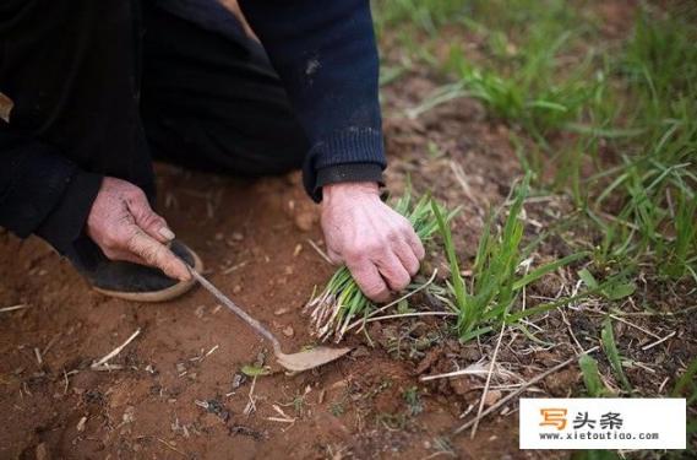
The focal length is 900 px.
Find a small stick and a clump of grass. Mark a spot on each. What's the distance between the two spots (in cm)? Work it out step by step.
Small stick: pixel (522, 389), depth: about 85.4 cm
Clump of grass: pixel (494, 272), depth: about 89.4 cm
Difference in the image plane: about 11.0 cm
Depth difference = 89.4 - 85.4 = 4.0 cm
Distance = sqrt(difference in the image plane^2 + depth difference^2) = sqrt(11.0^2 + 4.0^2) = 11.7 cm
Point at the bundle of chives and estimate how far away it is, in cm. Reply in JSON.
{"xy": [348, 290], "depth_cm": 91.0}
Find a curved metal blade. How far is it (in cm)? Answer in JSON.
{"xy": [310, 358], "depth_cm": 89.6}
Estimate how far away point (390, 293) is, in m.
0.91
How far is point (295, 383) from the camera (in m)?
0.91
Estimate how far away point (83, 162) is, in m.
0.93
